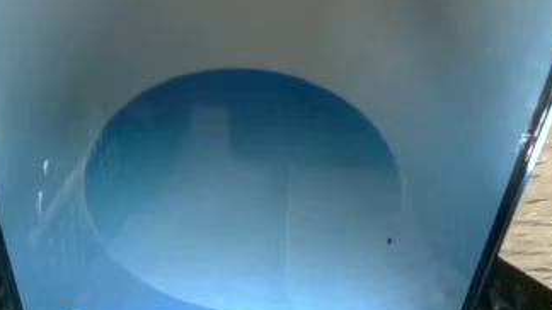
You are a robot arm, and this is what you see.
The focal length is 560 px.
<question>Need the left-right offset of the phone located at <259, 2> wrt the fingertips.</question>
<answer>Right by 2 millimeters</answer>
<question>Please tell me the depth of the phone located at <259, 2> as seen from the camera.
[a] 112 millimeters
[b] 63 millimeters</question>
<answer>b</answer>
